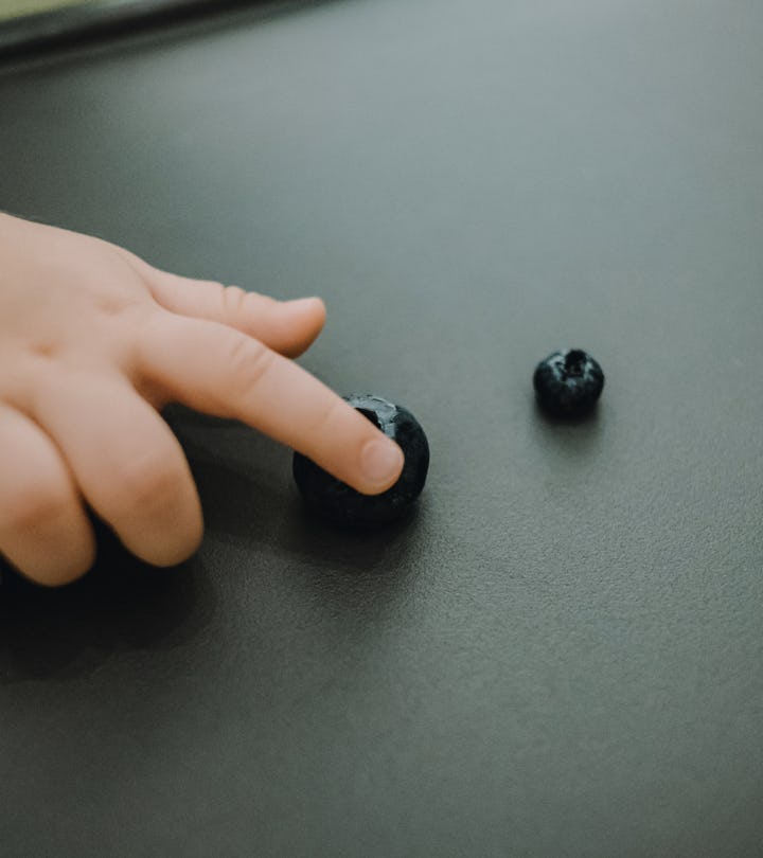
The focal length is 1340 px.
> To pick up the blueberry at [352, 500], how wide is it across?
About 1.8 cm.
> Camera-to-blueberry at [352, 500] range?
About 17.2 cm.
